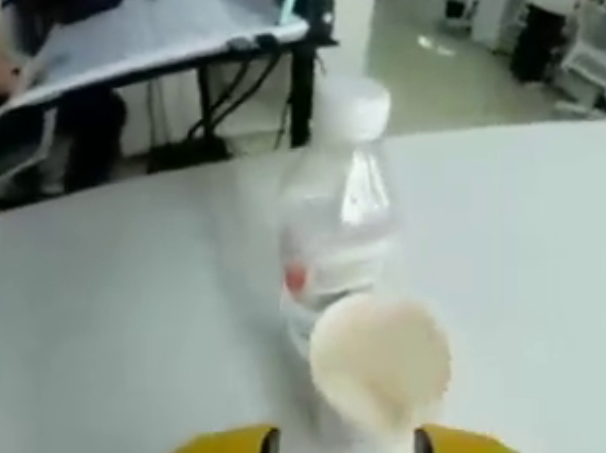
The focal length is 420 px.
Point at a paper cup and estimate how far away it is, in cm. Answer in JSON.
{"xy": [380, 358], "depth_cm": 18.6}
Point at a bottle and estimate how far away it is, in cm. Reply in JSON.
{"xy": [339, 205], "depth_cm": 17.7}
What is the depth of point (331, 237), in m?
0.18
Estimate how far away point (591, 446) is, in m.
0.22
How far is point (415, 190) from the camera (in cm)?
41.5
